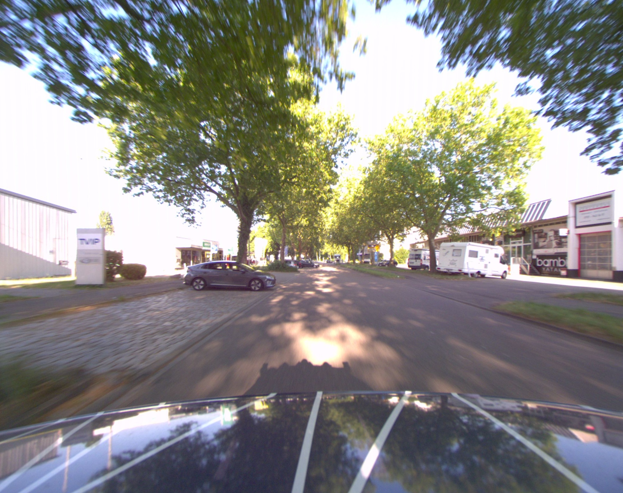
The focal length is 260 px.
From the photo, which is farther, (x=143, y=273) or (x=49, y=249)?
(x=49, y=249)

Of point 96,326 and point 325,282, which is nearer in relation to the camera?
point 96,326

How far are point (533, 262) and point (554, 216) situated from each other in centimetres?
605

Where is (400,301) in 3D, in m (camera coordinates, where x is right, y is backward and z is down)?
(3.32, -9.52, 2.04)

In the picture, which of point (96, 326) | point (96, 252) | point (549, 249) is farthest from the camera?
point (549, 249)

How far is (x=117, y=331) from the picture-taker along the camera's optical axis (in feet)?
19.7

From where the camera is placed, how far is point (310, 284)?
1711 cm

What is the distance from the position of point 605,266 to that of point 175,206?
116ft

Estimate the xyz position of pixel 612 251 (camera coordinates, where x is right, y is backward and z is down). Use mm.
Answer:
(24442, -20466, 419)

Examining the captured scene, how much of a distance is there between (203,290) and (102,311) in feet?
15.2

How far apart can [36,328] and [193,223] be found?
13.5m

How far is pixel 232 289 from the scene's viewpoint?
1263 centimetres

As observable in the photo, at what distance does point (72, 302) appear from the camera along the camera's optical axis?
9.18m

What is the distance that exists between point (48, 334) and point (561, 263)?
36.8m

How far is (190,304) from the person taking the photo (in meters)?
9.74

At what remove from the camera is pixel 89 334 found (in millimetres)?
5698

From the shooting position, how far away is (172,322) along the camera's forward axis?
683 cm

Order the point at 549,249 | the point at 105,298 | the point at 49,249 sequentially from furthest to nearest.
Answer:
the point at 549,249 → the point at 49,249 → the point at 105,298

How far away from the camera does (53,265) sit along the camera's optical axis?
60.4 feet

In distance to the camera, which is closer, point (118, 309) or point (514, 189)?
point (118, 309)

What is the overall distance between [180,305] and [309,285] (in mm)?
8417

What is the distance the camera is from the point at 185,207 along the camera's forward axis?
17654 mm

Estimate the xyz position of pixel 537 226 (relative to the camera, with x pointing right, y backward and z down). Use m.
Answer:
(25.52, -28.81, -2.23)
